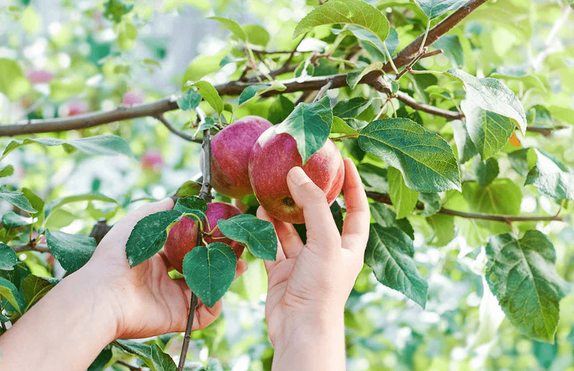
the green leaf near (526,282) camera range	632 mm
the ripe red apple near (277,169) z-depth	516 mm
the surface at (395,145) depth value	515 mm
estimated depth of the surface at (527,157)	640 mm
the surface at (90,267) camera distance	548 mm
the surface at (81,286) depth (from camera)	537 mm
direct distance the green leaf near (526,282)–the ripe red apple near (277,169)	254 mm
